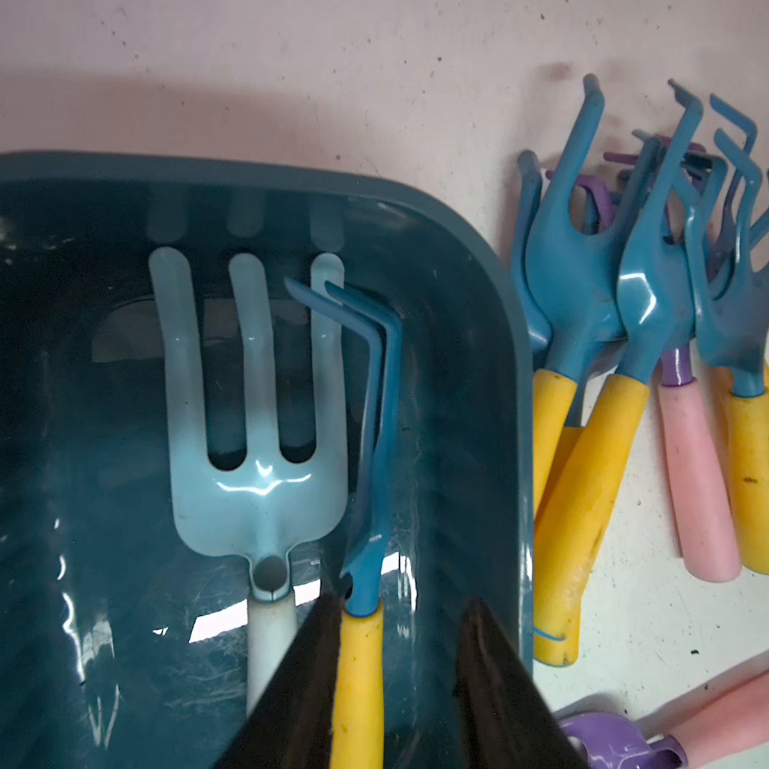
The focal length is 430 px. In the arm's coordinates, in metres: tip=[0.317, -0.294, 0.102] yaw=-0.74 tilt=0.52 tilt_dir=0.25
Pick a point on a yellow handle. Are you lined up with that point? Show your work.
Yellow handle: pixel (361, 680)
Where the gripper would land: (339, 511)
Gap right in the picture ≈ 0.006 m
Gap up in the picture ≈ -0.057 m
Picture right, in the arm's axes = (cos(yaw), sin(yaw)) = (cos(-0.74), sin(-0.74)) = (0.738, -0.674)
Picture up, in the arm's axes = (-sin(yaw), cos(yaw)) = (0.674, 0.738)
Move = gap right · picture right + gap up · picture up = 0.006 · (0.738, -0.674) + (-0.057) · (0.674, 0.738) = (-0.034, -0.046) m
Target = tip + move = (0.317, -0.294) + (-0.034, -0.046) = (0.283, -0.340) m
Length of the move = √((-0.034)² + (-0.046)²) = 0.057 m
Lined up (within 0.02 m)? 0.057 ≥ 0.02, so no
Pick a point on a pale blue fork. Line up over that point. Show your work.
Pale blue fork: pixel (254, 411)
Where the gripper would land: (339, 511)
Gap right in the picture ≈ -0.030 m
Gap up in the picture ≈ 0.037 m
Picture right, in the arm's axes = (cos(yaw), sin(yaw)) = (cos(-0.74), sin(-0.74)) = (0.738, -0.674)
Picture up, in the arm's axes = (-sin(yaw), cos(yaw)) = (0.674, 0.738)
Move = gap right · picture right + gap up · picture up = -0.030 · (0.738, -0.674) + 0.037 · (0.674, 0.738) = (0.003, 0.048) m
Target = tip + move = (0.317, -0.294) + (0.003, 0.048) = (0.320, -0.246) m
Length of the move = √(0.003² + 0.048²) = 0.048 m
Lined up to begin with (within 0.02 m)? 0.048 ≥ 0.02, so no
